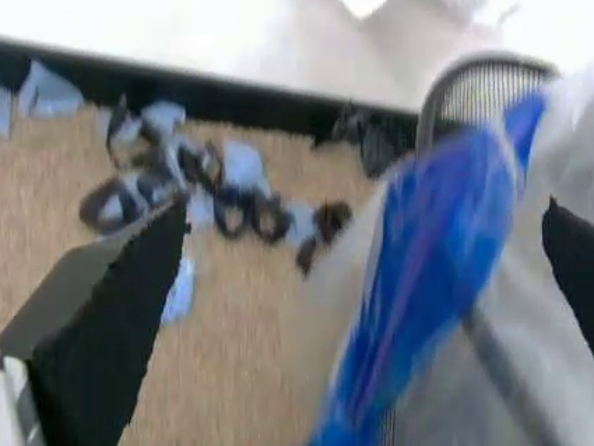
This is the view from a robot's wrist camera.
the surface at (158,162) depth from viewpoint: 514 mm
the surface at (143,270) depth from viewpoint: 103 mm
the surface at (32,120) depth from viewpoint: 503 mm
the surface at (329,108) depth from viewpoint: 588 mm
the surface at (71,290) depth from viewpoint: 88 mm
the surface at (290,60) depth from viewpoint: 545 mm
